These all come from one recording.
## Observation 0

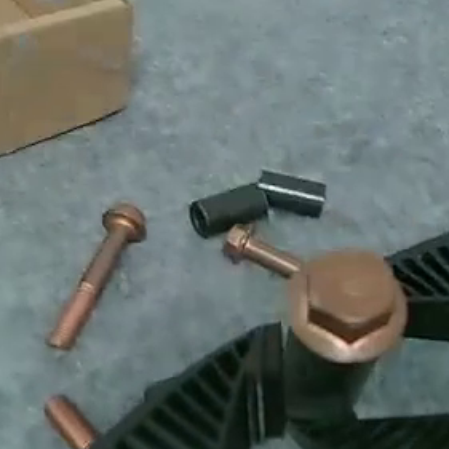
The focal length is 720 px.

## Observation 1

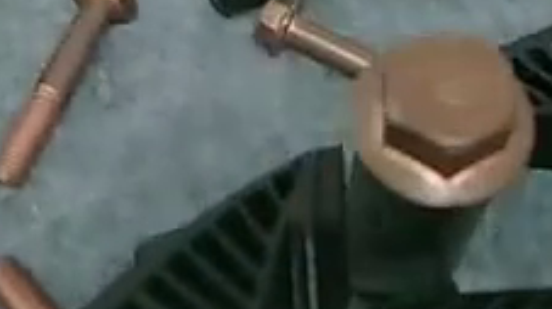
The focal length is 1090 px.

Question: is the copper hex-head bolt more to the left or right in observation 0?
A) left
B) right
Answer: B

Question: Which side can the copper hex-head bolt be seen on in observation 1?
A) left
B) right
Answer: B

